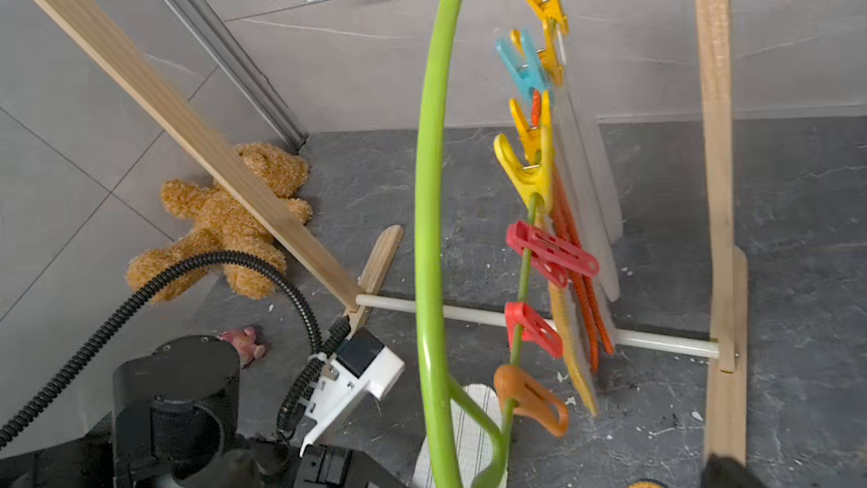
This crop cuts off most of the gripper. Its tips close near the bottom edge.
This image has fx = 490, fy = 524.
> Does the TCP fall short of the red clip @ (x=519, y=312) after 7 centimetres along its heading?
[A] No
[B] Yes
B
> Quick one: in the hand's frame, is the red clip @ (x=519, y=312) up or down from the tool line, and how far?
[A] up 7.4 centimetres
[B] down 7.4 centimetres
B
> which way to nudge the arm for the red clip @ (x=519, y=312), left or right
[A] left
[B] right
B
